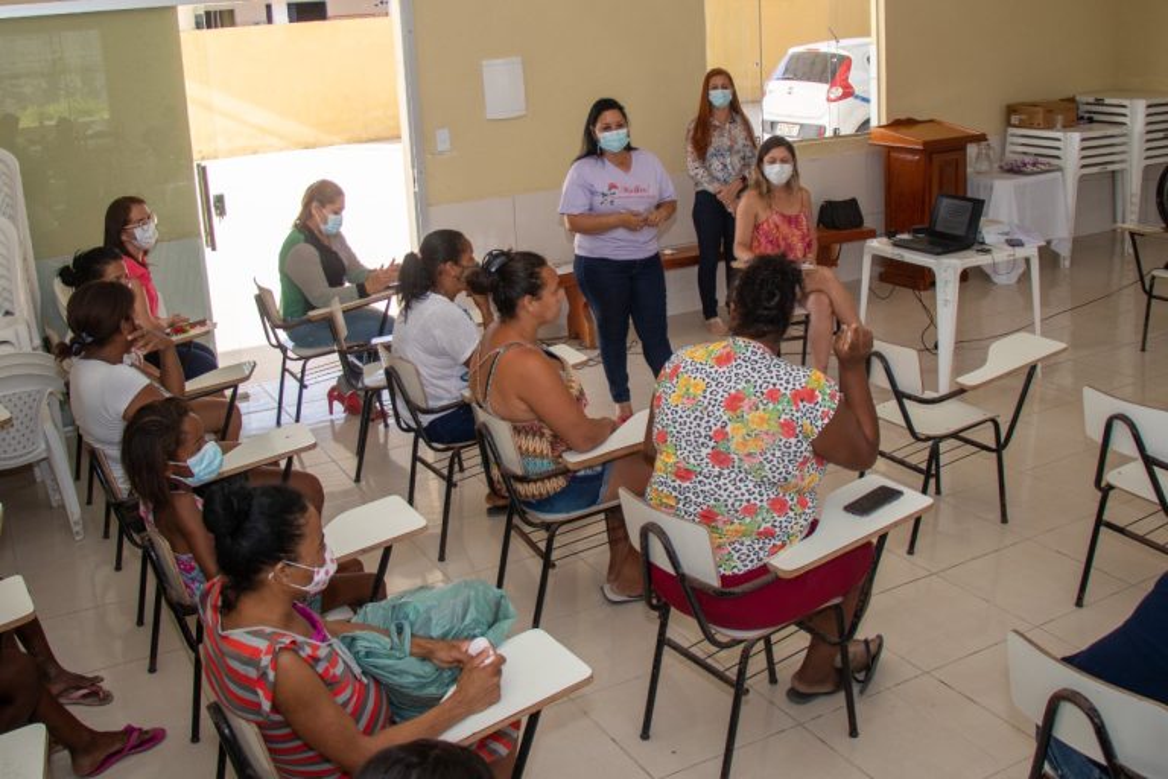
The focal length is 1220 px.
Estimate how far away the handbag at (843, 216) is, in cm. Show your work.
Endpoints: (817, 218), (864, 218)
Real size ~ 31.2 cm
Size in pixels = 864 - 817 = 47 px
Distance = focal length * real size / size in pixels = 1220 * 31.2 / 47 = 809.9 cm
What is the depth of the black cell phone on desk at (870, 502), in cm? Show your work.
Endpoints: (849, 514), (897, 488)
Real size ~ 14.4 cm
Size in pixels = sqrt((897 - 849)**2 + (514 - 488)**2) = 55 px
Distance = focal length * real size / size in pixels = 1220 * 14.4 / 55 = 319.4 cm
